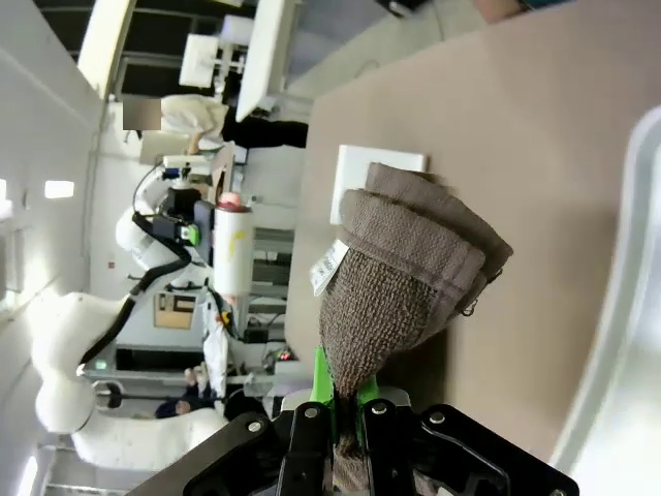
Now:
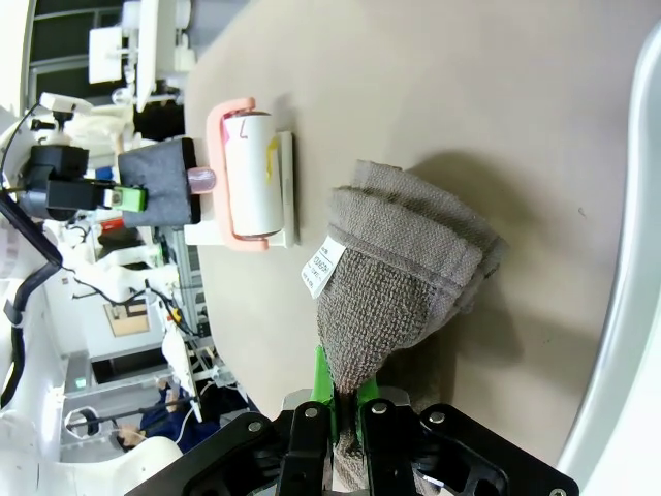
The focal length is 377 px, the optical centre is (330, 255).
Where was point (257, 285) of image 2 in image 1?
hidden
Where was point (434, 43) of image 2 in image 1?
[539, 119]
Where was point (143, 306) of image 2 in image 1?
[191, 304]
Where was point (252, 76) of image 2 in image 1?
[395, 114]
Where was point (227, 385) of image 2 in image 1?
[255, 397]
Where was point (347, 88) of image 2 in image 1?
[478, 136]
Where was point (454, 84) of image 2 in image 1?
[548, 144]
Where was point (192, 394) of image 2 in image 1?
[221, 395]
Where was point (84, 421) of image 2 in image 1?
[108, 393]
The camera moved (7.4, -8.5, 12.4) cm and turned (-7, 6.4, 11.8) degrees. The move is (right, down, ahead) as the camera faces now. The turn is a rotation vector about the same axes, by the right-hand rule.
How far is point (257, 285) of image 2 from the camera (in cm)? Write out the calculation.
Same point in image 1: hidden, so can't triangulate
Depth by eye ≈ 47.6 cm
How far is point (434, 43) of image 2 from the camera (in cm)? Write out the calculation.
Same point in image 1: (539, 119)
Lens distortion: too large to triangulate
Depth by eye ≈ 17.7 cm
